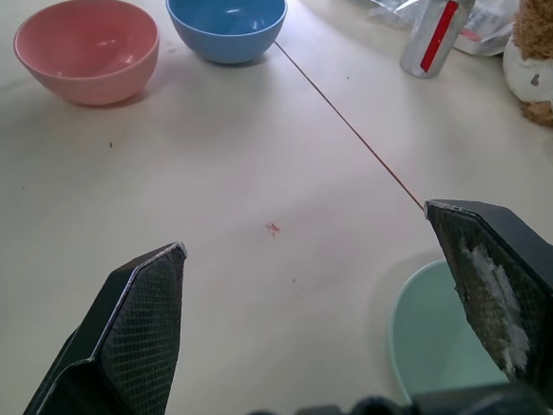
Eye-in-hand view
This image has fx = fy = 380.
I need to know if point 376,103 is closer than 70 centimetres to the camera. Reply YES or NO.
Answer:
YES.
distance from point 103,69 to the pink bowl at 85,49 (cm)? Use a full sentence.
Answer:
Going straight from point 103,69 to the pink bowl at 85,49 covers 2.6 centimetres.
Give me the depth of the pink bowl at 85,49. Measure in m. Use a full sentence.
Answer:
The distance between the lens and the pink bowl at 85,49 is 0.390 metres.
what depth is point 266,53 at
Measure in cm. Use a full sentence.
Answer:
The camera is separated from point 266,53 by 43.8 centimetres.
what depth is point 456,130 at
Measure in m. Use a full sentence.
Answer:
In this image, the depth of point 456,130 is roughly 0.417 metres.
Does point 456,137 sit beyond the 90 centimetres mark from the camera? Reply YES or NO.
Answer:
NO.
